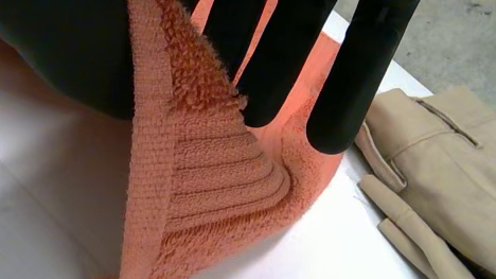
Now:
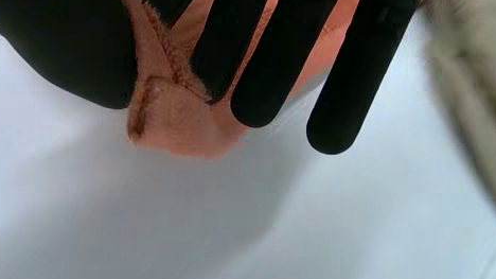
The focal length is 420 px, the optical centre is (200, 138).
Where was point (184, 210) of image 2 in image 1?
out of view
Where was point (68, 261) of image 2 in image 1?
out of view
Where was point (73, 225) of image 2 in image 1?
out of view
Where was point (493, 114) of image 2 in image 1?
[462, 261]
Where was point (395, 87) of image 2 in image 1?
[351, 240]
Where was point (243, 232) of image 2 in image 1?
out of view
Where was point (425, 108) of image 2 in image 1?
[388, 262]
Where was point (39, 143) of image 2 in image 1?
out of view
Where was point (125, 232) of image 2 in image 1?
out of view
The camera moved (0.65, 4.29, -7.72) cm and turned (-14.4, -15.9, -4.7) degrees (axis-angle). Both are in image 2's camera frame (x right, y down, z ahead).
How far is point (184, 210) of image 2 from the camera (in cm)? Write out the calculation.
Match in image 1: out of view, so can't triangulate
Estimated depth ≈ 20.4 cm
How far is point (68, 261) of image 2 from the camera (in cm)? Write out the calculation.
Match in image 1: out of view, so can't triangulate
Estimated depth ≈ 18.6 cm
